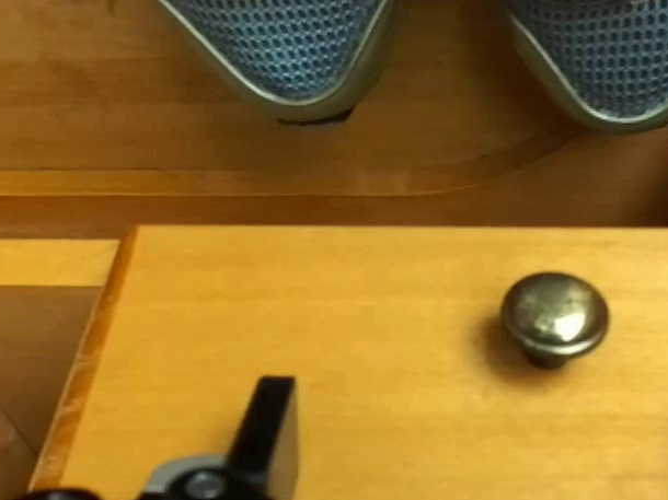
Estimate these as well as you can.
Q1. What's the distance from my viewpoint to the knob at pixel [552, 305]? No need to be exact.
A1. about 16 cm

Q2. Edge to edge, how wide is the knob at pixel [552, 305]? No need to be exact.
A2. about 2 cm

